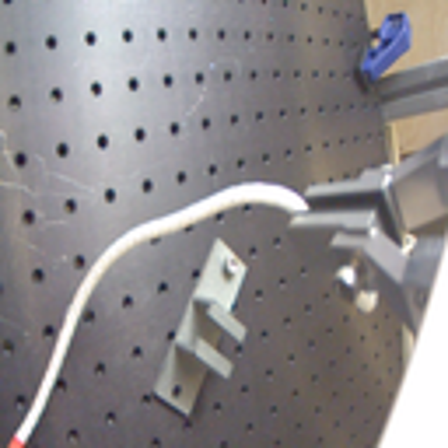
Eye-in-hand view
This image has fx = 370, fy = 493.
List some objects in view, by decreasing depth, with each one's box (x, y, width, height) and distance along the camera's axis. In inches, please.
- gray metal bracket: [378, 60, 70, 62], 14.1 in
- blue clamp: [360, 14, 53, 66], 13.9 in
- gray metal bracket: [154, 242, 91, 174], 9.6 in

